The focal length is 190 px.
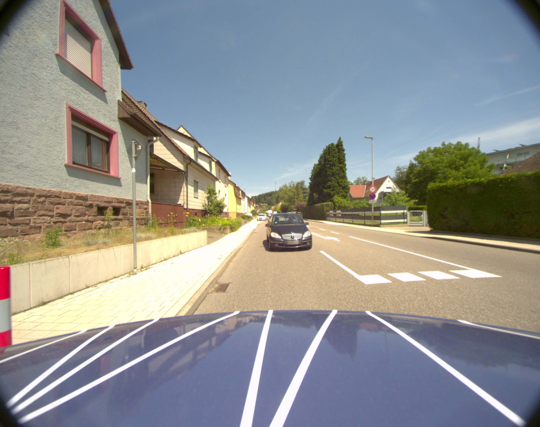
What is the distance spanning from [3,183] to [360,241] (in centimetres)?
1229

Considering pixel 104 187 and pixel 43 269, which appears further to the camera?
pixel 104 187

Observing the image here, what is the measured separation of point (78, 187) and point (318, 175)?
117 feet

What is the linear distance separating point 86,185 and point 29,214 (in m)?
1.72

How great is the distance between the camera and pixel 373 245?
28.8ft

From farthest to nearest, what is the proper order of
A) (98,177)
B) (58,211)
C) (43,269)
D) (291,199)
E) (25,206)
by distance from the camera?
1. (291,199)
2. (98,177)
3. (58,211)
4. (25,206)
5. (43,269)

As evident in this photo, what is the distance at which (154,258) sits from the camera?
533 centimetres

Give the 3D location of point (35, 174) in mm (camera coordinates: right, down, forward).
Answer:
(-5663, -978, 4561)

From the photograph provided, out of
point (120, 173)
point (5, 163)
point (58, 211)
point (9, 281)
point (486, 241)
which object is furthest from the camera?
point (486, 241)

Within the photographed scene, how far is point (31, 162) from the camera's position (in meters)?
4.49

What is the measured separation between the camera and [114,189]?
6.95 m

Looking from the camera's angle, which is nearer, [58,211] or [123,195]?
[58,211]

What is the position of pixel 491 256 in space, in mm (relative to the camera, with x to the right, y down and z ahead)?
(7173, 1335, 6159)

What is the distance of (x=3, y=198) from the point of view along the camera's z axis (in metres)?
4.00

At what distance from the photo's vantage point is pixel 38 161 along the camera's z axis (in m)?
4.61

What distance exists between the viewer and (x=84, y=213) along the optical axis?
227 inches

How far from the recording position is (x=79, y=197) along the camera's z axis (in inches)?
222

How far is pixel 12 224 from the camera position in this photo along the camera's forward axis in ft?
13.6

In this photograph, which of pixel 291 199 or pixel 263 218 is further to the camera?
pixel 291 199

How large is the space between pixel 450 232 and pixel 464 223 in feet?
2.82

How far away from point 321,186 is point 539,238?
2879 centimetres

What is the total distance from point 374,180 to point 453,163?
1478 cm

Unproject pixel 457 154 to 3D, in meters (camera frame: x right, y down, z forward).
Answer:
(39.73, -12.97, 40.48)
